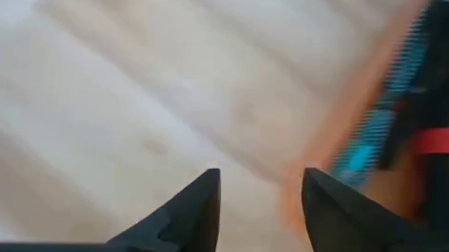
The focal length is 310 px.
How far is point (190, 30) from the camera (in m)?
0.207
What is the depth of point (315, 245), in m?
0.091
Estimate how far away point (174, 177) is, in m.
0.192
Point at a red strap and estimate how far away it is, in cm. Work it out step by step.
Location: (436, 141)
Endpoints: (435, 128), (435, 152)
Size in pixels = 152 - 128 = 24 px
Physical size ≈ 1.4 cm
Depth = focal length × physical size / size in pixels = 310 × 1.4 / 24 = 18.1 cm
